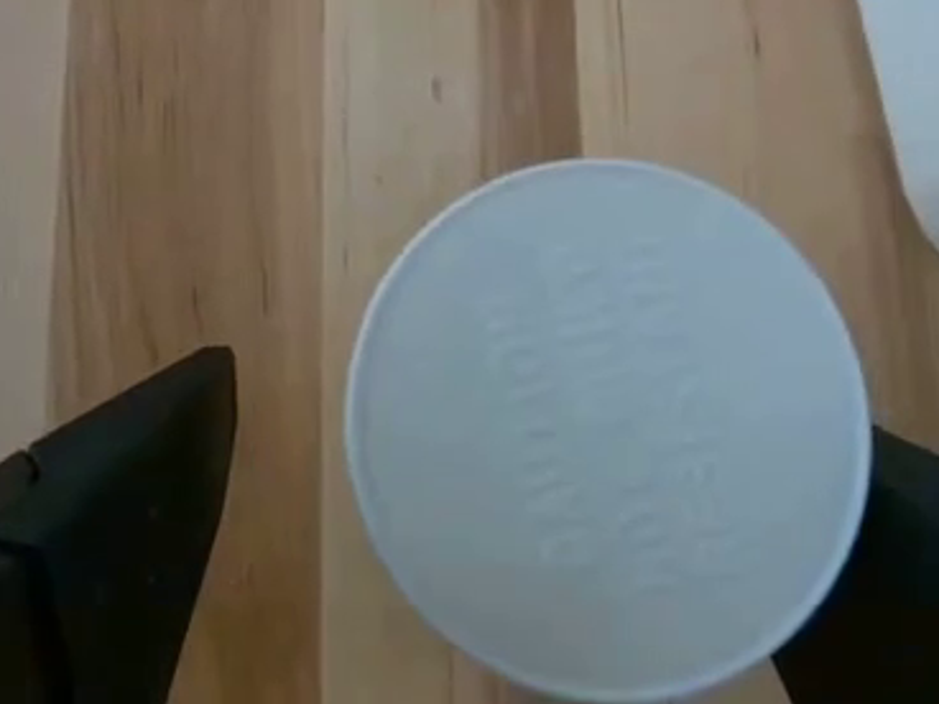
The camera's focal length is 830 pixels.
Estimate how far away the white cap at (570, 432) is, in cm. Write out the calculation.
Physical size ≈ 4.7 cm
Opposite edges: (345, 432), (868, 432)
Size in the image = 868 - 345 = 523 px
Depth = focal length * physical size / size in the image = 830 * 4.7 / 523 = 7.5 cm
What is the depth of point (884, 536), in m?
0.07
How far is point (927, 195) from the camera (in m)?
0.14
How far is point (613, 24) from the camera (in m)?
0.15
